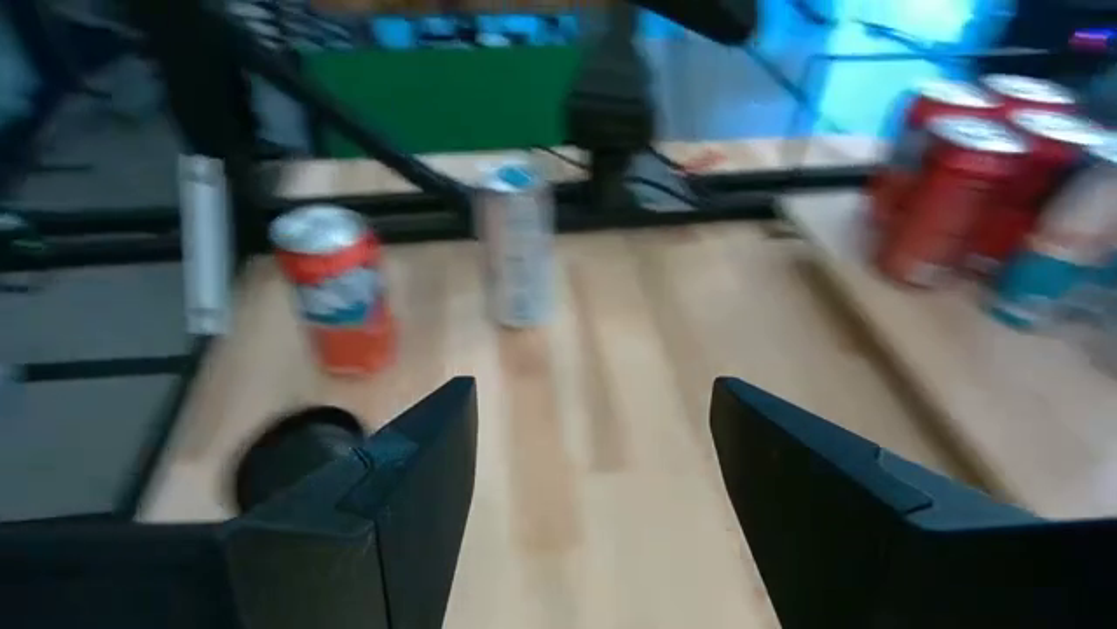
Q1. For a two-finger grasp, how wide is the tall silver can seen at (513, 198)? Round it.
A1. 5 cm.

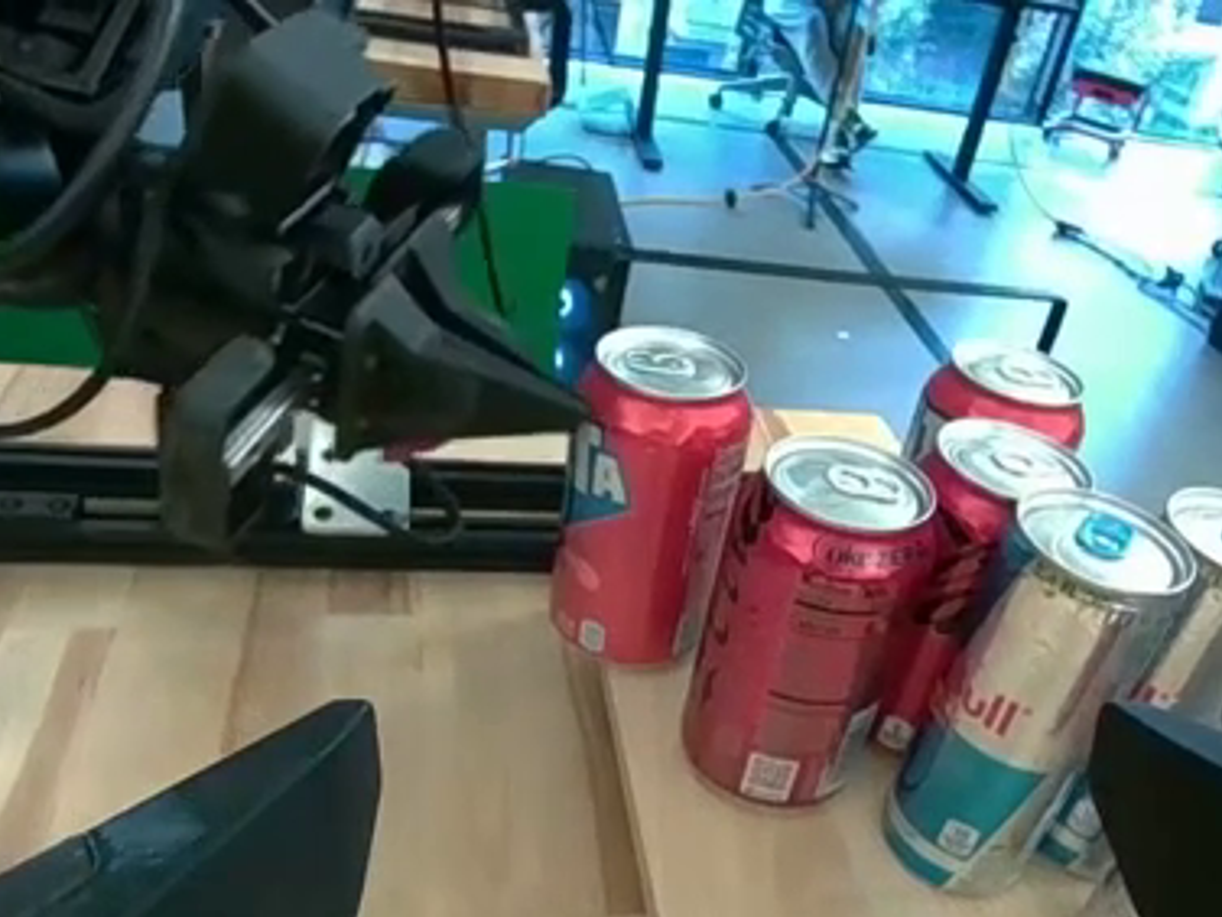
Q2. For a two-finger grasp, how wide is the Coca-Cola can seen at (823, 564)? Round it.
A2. 6 cm.

